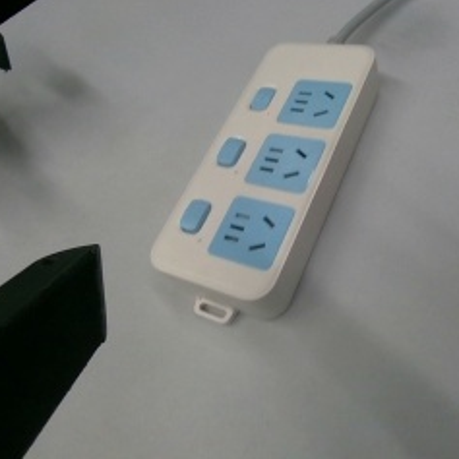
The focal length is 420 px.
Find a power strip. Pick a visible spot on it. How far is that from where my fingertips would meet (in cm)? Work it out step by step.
Where the fingertips would meet: pixel (295, 258), depth ≈ 11.2 cm
Power strip: pixel (241, 229), depth ≈ 20.1 cm
Forward = object depth - fingertip depth = 20.1 - 11.2 = 8.9 cm
Right of the fingertips ≈ -1.9 cm
Down from the fingertips ≈ -0.7 cm
Total distance = √(forward² + right² + down²) = √(8.9² + (-1.9)² + (-0.7)²) = 9.1 cm
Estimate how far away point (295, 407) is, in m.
0.182
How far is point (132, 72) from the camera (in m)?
0.352
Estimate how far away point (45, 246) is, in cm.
27.7
